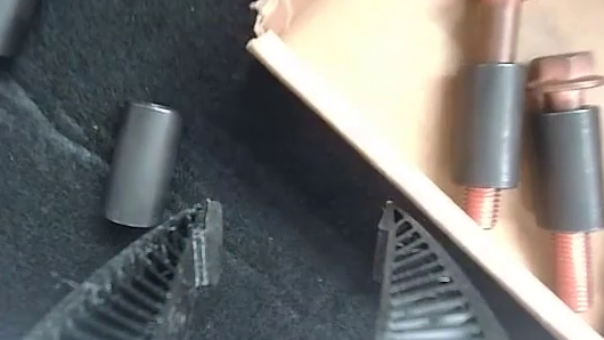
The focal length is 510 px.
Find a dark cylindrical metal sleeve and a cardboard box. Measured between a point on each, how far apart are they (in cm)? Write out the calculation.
Dark cylindrical metal sleeve: pixel (145, 154), depth ≈ 14.6 cm
Cardboard box: pixel (360, 21), depth ≈ 15.7 cm
Offset in the image plane ≈ 7.5 cm
Depth offset = 15.7 − 14.6 = 1.1 cm
Straight-line distance = √(offset in the image plane² + depth offset²) = √(7.5² + 1.1²) = 7.6 cm
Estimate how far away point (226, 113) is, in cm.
15.8
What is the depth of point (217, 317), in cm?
16.3
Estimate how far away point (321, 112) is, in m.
0.124
